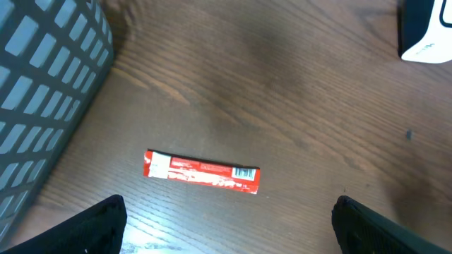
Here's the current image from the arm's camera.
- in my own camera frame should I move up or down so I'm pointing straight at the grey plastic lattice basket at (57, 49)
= up
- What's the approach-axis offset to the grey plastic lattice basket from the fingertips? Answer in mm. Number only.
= 133
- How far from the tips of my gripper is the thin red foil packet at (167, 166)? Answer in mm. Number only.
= 232
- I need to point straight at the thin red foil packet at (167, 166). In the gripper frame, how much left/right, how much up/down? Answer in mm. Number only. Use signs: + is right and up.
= (-82, -112)
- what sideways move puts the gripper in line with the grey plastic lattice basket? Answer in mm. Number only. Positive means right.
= -145
